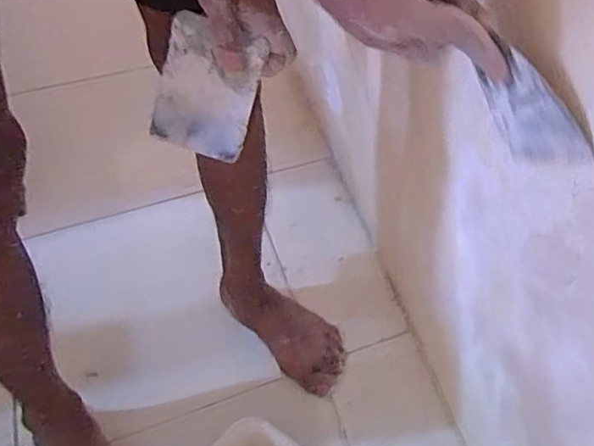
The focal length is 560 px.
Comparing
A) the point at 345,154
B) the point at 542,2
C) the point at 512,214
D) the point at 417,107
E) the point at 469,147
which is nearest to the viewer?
the point at 542,2

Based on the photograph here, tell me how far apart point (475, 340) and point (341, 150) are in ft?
1.728

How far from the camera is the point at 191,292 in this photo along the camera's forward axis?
0.947m

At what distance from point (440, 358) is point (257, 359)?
0.304 metres

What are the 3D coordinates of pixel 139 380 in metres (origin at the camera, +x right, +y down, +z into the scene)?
(-0.211, 0.219, 0.827)

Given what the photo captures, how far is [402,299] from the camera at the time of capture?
0.848 meters

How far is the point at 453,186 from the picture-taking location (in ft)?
1.753

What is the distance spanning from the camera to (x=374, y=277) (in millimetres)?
918

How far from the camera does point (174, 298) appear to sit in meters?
0.929

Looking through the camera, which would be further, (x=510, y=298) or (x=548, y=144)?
(x=510, y=298)

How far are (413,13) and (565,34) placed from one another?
92 mm

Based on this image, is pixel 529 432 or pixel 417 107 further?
pixel 417 107

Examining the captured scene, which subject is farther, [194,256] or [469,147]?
[194,256]

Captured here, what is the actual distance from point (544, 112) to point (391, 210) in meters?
0.456

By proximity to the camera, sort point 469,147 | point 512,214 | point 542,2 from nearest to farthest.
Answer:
point 542,2
point 512,214
point 469,147

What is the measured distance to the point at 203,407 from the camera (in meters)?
0.844

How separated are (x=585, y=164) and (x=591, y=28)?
79mm

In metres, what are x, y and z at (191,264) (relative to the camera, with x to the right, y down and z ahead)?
(-0.164, 0.068, 0.965)

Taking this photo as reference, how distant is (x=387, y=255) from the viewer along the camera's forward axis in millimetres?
872

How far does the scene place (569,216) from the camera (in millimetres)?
346

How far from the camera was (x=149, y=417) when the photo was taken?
800 millimetres

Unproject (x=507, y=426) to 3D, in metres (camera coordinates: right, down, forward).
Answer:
(0.214, 0.209, 0.543)

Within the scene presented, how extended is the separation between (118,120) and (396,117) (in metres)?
0.704
